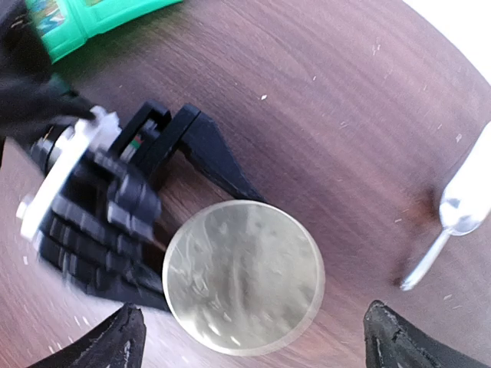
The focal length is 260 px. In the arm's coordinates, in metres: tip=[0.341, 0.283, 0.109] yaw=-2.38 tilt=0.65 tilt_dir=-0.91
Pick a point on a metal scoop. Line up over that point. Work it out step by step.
Metal scoop: at (466, 197)
Spot straight below the gripper: (249, 305)
Gap right in the picture ≈ 0.197 m
Gap up in the picture ≈ 0.056 m
Picture right, in the arm's axes = (cos(yaw), sin(yaw)) = (cos(-2.38), sin(-2.38)) = (-0.724, -0.690)
Picture up, in the arm's axes = (-sin(yaw), cos(yaw)) = (0.690, -0.724)
Move = gap right × picture right + gap up × picture up = 0.197 × (-0.724, -0.690) + 0.056 × (0.690, -0.724) = (-0.104, -0.176) m
Goal = tip + move = (0.341, 0.283) + (-0.104, -0.176) = (0.237, 0.107) m
Distance to move = √((-0.104)² + (-0.176)²) = 0.204 m
Already lined up (within 0.02 m)? 0.204 ≥ 0.02, so no
